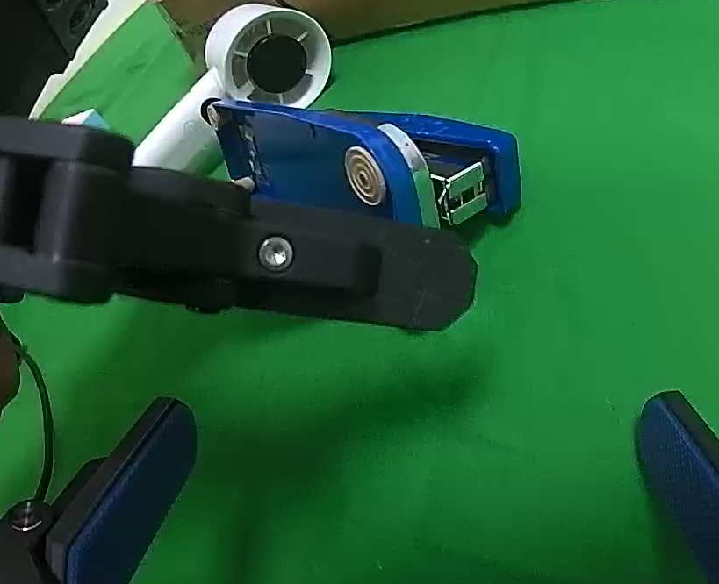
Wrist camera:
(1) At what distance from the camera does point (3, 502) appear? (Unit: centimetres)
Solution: approximately 24.0 cm
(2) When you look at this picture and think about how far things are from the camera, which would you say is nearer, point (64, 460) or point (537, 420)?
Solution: point (537, 420)
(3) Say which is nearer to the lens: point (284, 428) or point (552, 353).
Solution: point (552, 353)
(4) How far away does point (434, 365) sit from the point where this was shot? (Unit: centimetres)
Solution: approximately 15.8 cm
